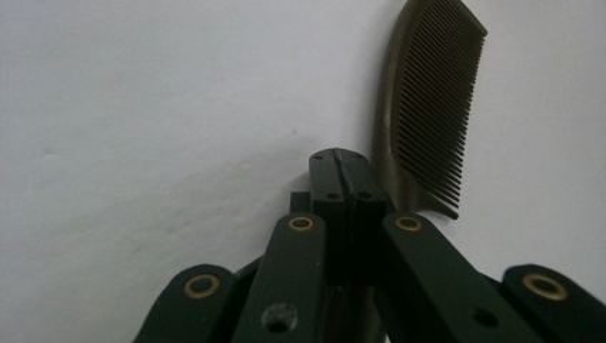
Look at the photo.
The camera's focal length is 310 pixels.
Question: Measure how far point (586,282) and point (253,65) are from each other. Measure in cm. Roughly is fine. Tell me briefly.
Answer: Roughly 19 centimetres.

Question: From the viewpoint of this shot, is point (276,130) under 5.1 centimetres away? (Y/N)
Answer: N.

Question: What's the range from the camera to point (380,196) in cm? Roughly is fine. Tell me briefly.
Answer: Point (380,196) sits about 8 centimetres away.

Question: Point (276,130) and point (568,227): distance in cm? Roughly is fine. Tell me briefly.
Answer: Roughly 15 centimetres in a straight line.

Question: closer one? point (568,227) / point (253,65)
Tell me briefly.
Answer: That's point (253,65).

